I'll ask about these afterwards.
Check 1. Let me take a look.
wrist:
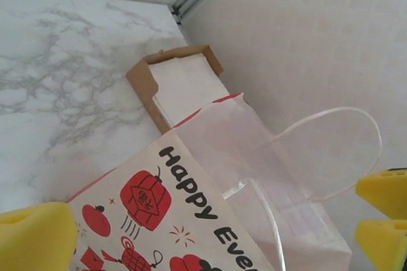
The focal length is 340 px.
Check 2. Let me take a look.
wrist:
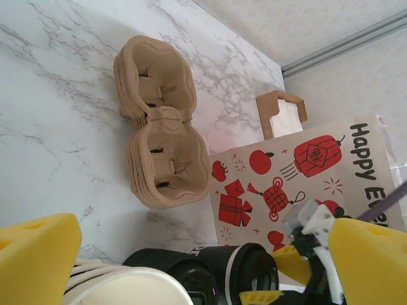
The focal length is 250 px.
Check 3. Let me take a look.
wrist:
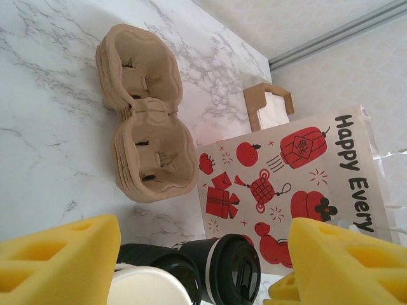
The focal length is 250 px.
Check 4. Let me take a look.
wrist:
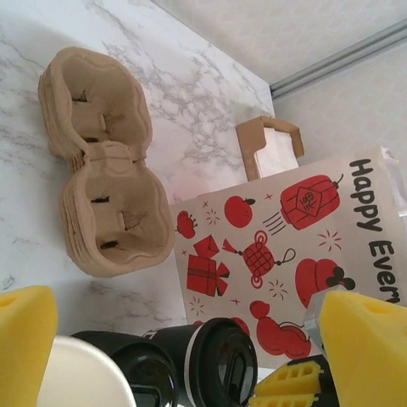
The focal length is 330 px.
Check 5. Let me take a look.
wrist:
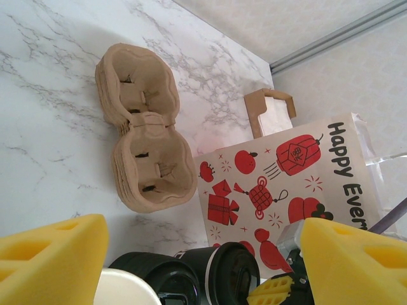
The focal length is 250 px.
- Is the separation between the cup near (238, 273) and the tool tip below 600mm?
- yes
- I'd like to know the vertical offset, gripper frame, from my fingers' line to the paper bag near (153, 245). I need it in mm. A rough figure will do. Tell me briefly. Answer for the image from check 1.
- That's 173mm down, gripper frame.
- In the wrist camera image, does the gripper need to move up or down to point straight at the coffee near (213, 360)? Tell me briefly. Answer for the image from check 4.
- It has to go down to point at the coffee near (213, 360).
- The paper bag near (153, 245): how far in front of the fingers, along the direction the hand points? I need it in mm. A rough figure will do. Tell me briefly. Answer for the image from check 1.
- That'd be 135mm.
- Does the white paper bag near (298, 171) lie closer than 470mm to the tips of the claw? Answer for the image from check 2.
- yes
